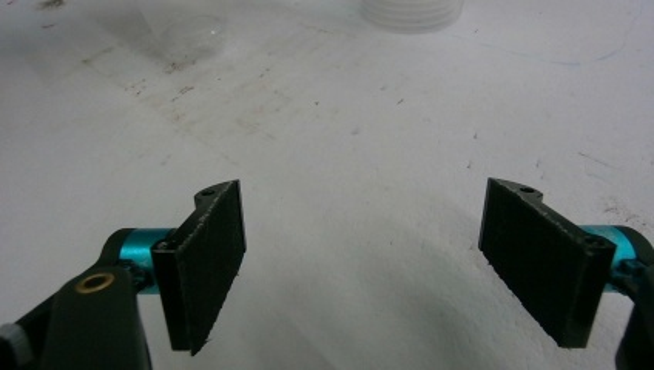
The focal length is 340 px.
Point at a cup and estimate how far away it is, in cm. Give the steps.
Position in the image: (404, 16)
Edges: (364, 16), (458, 16)
Size in pixels = 458 − 364 = 94 px
Real size ≈ 6.2 cm
Distance = focal length × real size ÷ size in pixels = 340 × 6.2 ÷ 94 = 22.4 cm
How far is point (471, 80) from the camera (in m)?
0.183
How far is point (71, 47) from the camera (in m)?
0.252
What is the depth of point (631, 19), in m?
0.208
